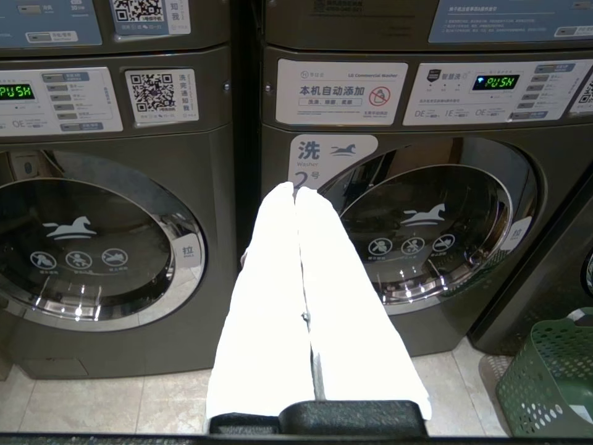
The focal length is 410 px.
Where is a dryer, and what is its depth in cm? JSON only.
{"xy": [445, 136], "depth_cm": 69.7}
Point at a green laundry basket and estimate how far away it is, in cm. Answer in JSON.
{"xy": [576, 379], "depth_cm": 125.1}
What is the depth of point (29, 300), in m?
0.947
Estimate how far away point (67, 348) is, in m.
1.103
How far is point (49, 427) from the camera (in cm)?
114.0
